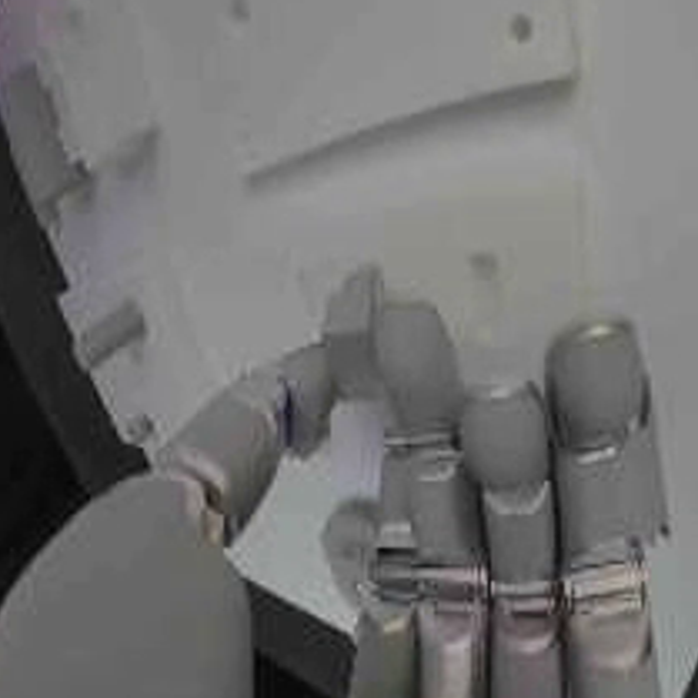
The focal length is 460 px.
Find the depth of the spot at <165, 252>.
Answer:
20.9 cm
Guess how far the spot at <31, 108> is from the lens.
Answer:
19.4 cm
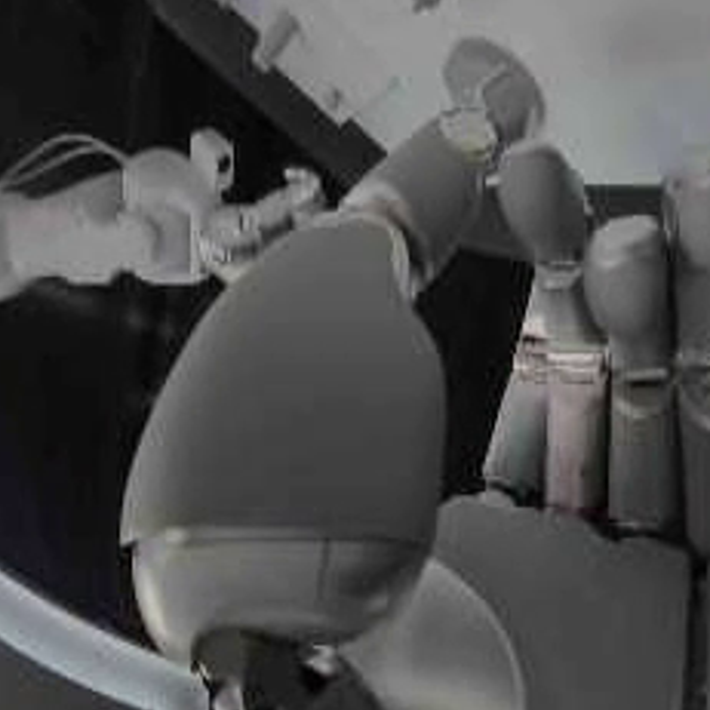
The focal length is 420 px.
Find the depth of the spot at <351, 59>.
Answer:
26.9 cm
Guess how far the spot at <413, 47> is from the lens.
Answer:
22.3 cm
